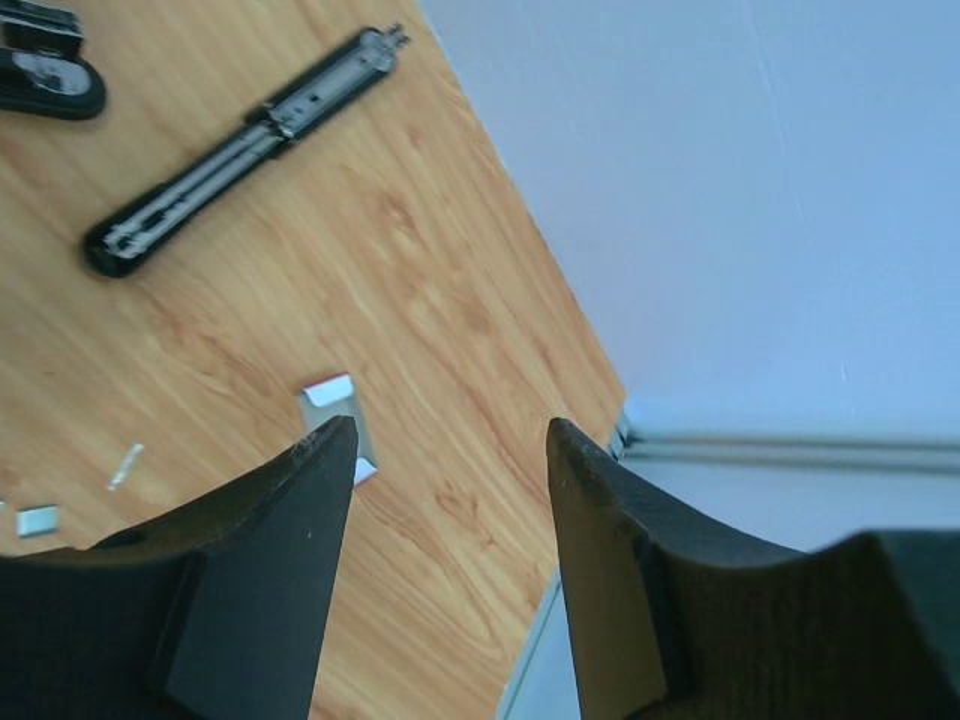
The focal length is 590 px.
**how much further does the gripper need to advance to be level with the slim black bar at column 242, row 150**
approximately 0.227 m

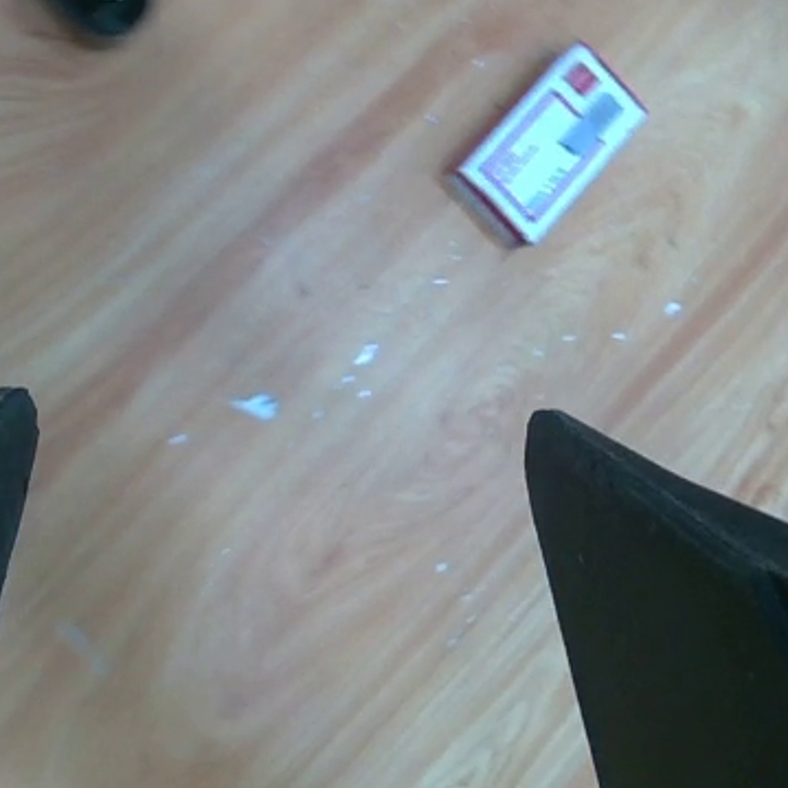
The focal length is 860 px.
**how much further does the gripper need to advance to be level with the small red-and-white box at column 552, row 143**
approximately 0.161 m

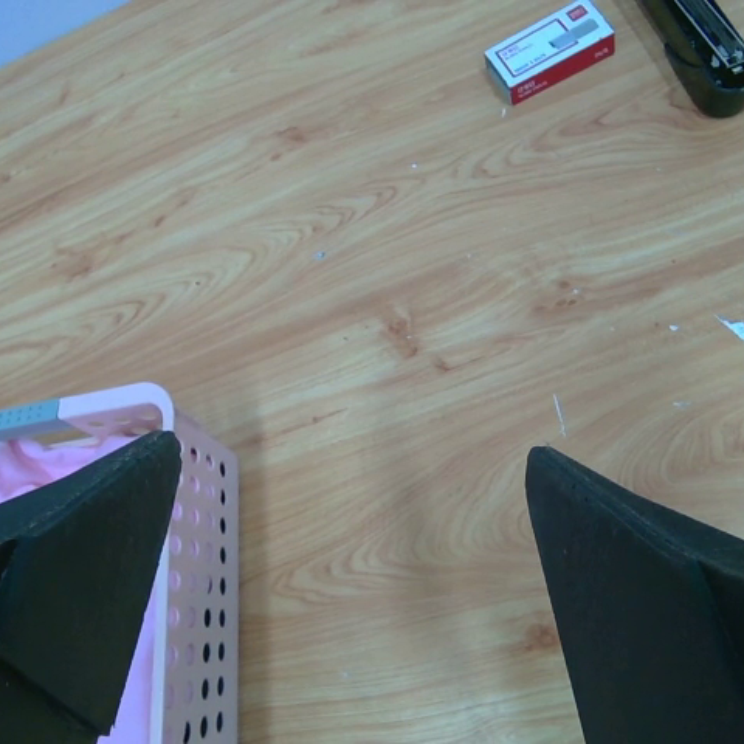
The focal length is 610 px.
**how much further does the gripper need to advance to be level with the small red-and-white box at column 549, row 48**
approximately 0.310 m

